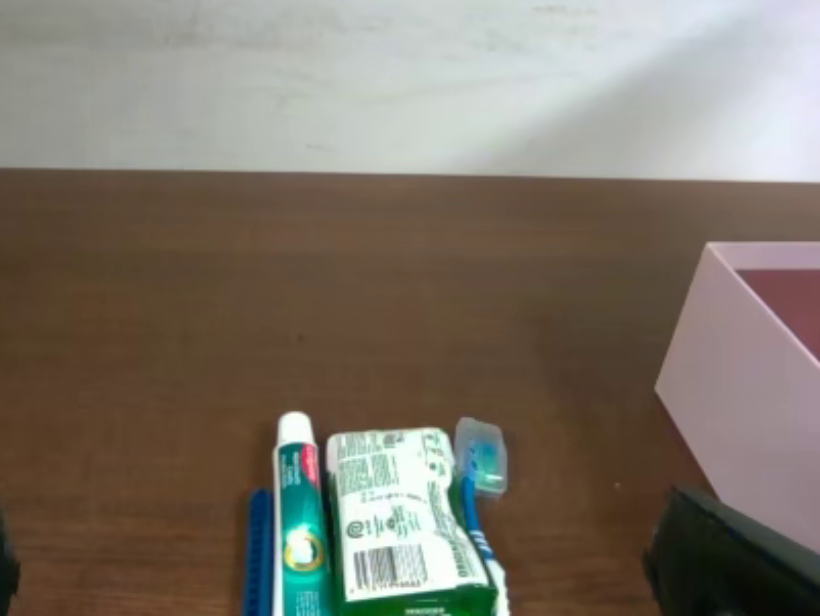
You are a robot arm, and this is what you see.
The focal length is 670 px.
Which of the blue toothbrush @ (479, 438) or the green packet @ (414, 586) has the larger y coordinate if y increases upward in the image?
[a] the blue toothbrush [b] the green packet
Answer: [a] the blue toothbrush
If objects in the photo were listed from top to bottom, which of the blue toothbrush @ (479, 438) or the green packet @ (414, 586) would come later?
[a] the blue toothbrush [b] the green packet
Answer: [b] the green packet
